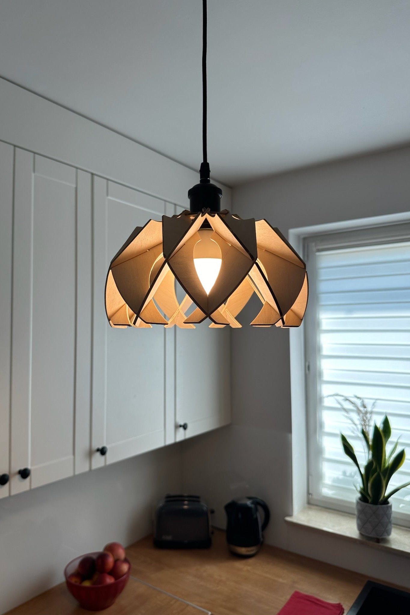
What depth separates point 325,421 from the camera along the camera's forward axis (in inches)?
85.7

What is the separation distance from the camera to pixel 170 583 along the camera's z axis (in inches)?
67.5

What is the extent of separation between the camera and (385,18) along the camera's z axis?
1.10 meters

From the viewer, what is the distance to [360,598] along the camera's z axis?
1626 millimetres

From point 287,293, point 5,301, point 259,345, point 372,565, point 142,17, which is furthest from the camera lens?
point 259,345

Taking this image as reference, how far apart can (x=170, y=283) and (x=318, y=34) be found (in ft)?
2.60

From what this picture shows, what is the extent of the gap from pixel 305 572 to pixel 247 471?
506mm

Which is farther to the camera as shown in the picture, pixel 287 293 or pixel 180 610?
pixel 180 610

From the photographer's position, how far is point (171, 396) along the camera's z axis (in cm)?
193

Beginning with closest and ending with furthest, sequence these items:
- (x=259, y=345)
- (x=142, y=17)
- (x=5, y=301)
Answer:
(x=142, y=17) < (x=5, y=301) < (x=259, y=345)

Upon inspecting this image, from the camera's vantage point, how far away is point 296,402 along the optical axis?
7.02ft

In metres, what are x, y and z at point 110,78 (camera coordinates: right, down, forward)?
(-0.29, -0.70, 1.35)

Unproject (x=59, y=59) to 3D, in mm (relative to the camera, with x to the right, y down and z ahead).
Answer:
(-411, -703, 1256)

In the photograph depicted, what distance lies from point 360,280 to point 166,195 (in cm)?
99

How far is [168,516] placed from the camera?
80.1 inches

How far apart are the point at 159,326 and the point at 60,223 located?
60cm

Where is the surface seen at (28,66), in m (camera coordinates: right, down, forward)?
(-0.52, -0.70, 1.29)

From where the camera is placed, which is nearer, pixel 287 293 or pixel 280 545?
pixel 287 293

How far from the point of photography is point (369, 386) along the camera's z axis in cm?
206

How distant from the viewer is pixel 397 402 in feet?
6.51

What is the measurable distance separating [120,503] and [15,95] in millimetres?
1691

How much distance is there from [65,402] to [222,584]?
0.96 metres

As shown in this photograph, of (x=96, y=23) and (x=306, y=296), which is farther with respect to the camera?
(x=96, y=23)
